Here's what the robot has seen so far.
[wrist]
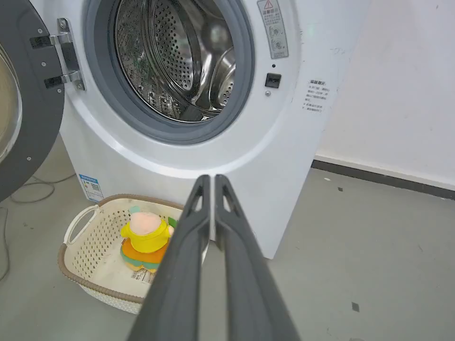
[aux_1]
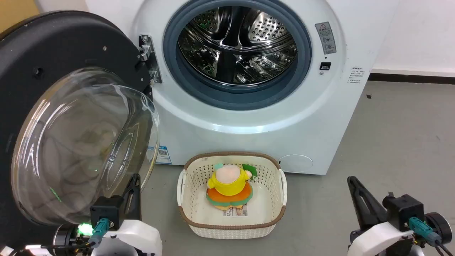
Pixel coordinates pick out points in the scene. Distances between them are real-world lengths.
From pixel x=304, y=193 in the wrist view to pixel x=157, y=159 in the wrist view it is 22.8 inches.
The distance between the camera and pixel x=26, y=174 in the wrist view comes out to 17.1 inches.
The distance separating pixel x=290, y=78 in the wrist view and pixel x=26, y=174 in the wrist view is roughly 21.0 inches.
